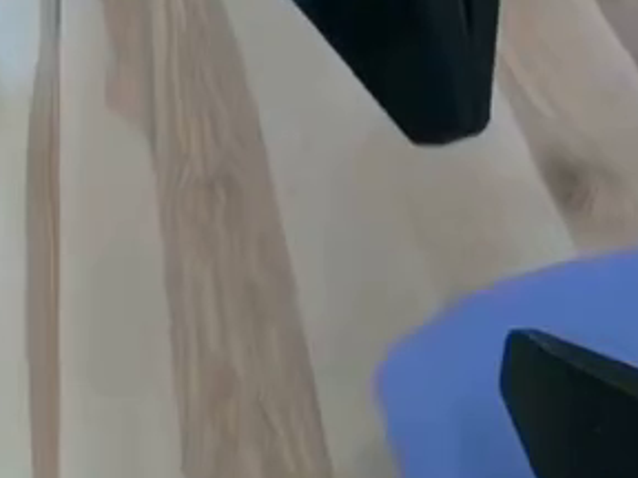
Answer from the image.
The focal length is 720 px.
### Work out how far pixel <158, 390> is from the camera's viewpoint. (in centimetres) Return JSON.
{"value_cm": 24.0}

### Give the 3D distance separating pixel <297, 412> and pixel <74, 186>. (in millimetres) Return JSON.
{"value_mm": 139}

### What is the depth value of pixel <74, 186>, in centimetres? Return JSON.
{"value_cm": 29.4}

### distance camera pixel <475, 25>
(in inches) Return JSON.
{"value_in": 5.3}

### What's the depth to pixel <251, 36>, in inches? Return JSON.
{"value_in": 12.6}

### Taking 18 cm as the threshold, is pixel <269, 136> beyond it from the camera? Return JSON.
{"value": true}

